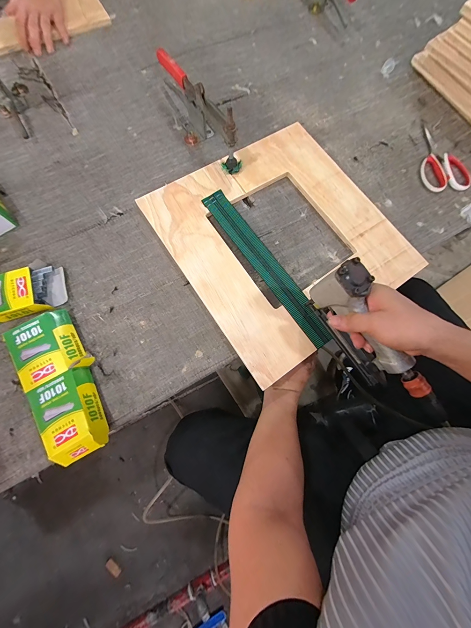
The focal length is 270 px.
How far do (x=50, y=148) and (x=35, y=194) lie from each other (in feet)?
0.40

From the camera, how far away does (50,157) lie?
0.57 metres

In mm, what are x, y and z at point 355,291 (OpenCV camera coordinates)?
(154, -29, 346)

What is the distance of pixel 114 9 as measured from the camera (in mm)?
705

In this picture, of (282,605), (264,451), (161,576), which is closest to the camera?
(282,605)

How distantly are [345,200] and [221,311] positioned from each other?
343 mm

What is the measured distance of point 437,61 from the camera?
0.59 metres

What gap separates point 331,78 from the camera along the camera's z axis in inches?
26.19

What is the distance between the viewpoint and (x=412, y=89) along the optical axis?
648 millimetres

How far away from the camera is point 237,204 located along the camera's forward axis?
1.825 feet

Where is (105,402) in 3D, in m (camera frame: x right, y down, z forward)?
(-0.216, 0.147, 0.446)

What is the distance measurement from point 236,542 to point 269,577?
0.07 m

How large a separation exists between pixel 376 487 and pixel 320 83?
843 mm

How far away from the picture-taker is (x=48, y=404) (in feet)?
1.37

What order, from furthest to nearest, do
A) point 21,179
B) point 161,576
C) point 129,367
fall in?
point 161,576 → point 21,179 → point 129,367

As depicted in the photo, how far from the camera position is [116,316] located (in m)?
0.49

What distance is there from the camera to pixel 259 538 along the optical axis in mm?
284

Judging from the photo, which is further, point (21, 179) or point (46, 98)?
point (46, 98)

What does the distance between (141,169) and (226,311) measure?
368 millimetres

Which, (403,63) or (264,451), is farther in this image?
(403,63)

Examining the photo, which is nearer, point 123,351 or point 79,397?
point 79,397

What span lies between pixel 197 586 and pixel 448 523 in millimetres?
908

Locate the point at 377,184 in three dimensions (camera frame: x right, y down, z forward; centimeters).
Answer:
(30.4, -27.8, 57.7)
